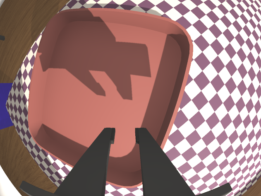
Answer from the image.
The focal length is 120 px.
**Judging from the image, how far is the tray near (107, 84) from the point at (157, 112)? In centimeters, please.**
approx 6.1 cm

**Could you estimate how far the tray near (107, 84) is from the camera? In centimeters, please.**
Estimated at 12.7 cm.

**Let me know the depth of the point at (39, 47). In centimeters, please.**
I'd estimate 10.8 cm.

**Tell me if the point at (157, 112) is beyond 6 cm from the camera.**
yes

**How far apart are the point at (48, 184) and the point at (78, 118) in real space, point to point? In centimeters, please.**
About 196.3 cm, straight-line.

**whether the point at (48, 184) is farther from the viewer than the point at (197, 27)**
yes

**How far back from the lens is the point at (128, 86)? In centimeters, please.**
Close to 12.5 cm.

